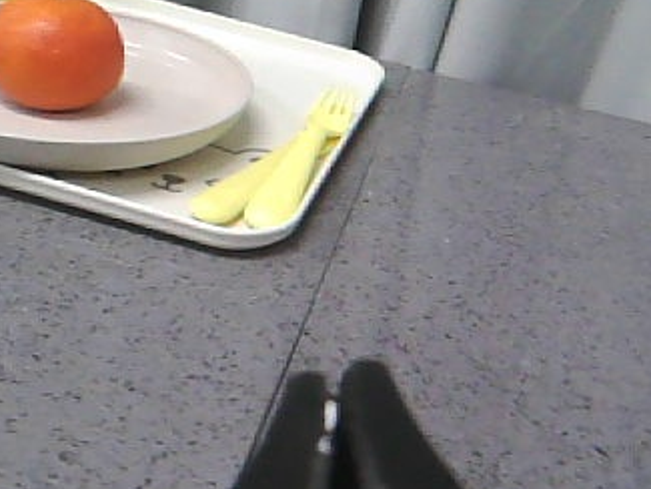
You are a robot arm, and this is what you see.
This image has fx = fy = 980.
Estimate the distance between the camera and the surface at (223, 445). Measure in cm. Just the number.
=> 33.2
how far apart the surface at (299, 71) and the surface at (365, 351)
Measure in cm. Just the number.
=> 30.4
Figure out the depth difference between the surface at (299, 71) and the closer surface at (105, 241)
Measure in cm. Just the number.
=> 21.8
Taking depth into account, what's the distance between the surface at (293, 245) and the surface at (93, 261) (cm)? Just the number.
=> 9.1
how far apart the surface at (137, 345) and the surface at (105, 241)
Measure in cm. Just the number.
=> 7.7
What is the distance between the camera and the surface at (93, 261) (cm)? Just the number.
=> 41.4
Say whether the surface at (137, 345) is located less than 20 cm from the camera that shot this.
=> No
